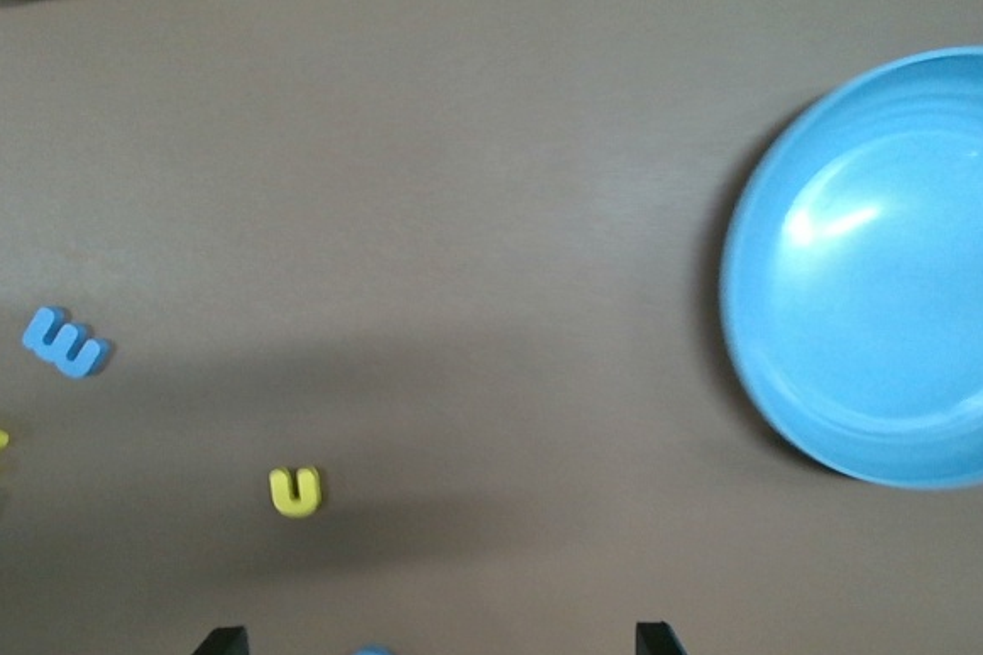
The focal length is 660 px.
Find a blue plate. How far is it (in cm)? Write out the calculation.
Location: (873, 278)
Edge pixels: (873, 71), (873, 479)
Size in pixels = 479 - 71 = 408 px
Real size ~ 18.7 cm
Depth = focal length * real size / size in pixels = 660 * 18.7 / 408 = 30.2 cm
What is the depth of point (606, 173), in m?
0.316
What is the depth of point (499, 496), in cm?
34.6
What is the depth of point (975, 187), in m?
0.309
